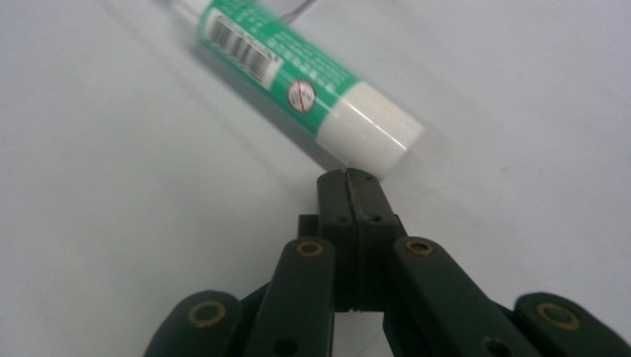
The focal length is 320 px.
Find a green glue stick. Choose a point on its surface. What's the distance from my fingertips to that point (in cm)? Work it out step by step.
Where the fingertips would meet: pixel (340, 202), depth ≈ 11.2 cm
Green glue stick: pixel (360, 127), depth ≈ 10.5 cm
Forward = object depth − fingertip depth = 10.5 − 11.2 = -0.7 cm
Right of the fingertips ≈ 0.6 cm
Down from the fingertips ≈ -2.5 cm
Total distance = √(forward² + right² + down²) = √((-0.7)² + 0.6² + (-2.5)²) = 2.7 cm
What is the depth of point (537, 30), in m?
0.128
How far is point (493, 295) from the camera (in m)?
0.108
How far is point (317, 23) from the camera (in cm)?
13.2
